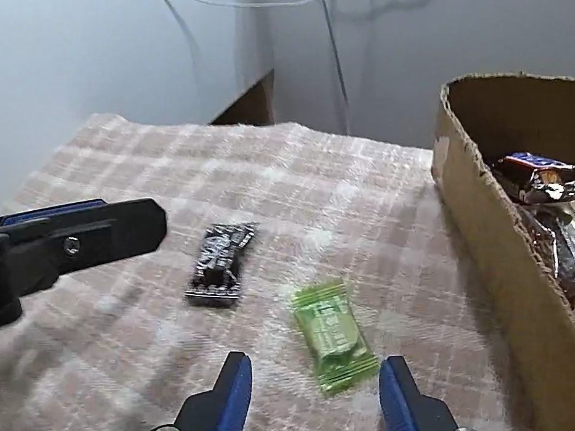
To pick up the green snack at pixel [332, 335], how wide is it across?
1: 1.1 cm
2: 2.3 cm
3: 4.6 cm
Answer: 2
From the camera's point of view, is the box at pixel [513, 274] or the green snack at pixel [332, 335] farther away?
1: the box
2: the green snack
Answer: 2
